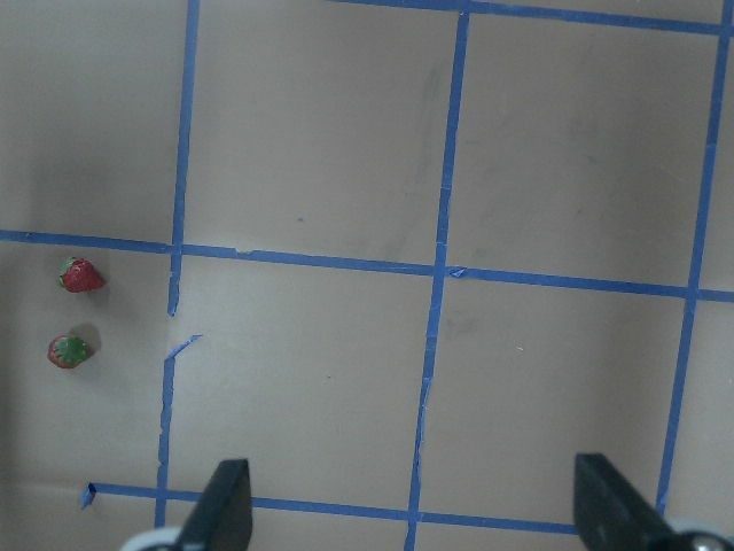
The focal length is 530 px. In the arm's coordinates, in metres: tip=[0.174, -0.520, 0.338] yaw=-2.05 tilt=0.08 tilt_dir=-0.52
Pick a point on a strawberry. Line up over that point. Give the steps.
Strawberry: at (77, 274)
Spot straight below the gripper: (385, 332)
Offset right in the picture ≈ -0.268 m
Offset up in the picture ≈ 0.060 m
Picture right, in the arm's axes = (cos(yaw), sin(yaw)) = (cos(-2.05), sin(-2.05)) = (-0.461, -0.887)
Picture up, in the arm's axes = (-sin(yaw), cos(yaw)) = (0.887, -0.461)
Move = offset right · picture right + offset up · picture up = -0.268 · (-0.461, -0.887) + 0.060 · (0.887, -0.461) = (0.177, 0.210) m
New position = tip + move = (0.174, -0.520) + (0.177, 0.210) = (0.351, -0.310) m
Length of the move = √(0.177² + 0.210²) = 0.275 m
Lined up already (within 0.02 m)? 0.275 ≥ 0.02, so no
